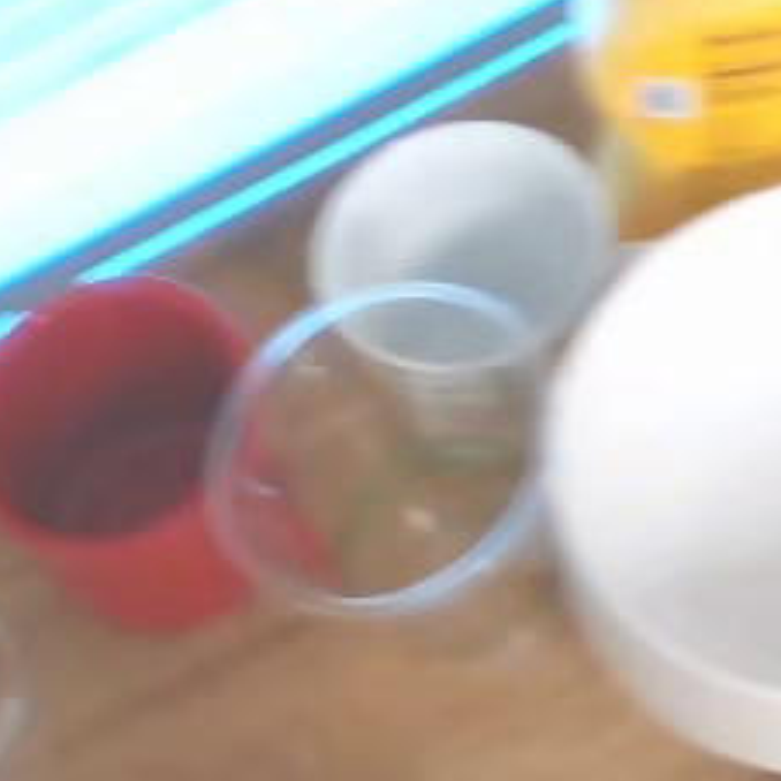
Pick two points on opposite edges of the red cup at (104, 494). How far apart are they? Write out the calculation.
True size ≈ 10.3 cm
Edges: (103, 619), (108, 281)
Apparent size = √((108 − 103)² + (619 − 281)²) = 338 px
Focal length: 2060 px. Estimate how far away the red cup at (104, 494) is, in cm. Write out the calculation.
Depth = focal length × true size / apparent size = 2060 × 10.3 / 338 = 62.8 cm
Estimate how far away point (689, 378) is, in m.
0.57
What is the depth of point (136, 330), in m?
0.62
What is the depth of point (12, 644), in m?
0.67
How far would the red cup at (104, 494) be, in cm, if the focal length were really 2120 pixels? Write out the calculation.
Depth = focal length × true size / apparent size = 2120 × 10.3 / 338 = 64.6 cm
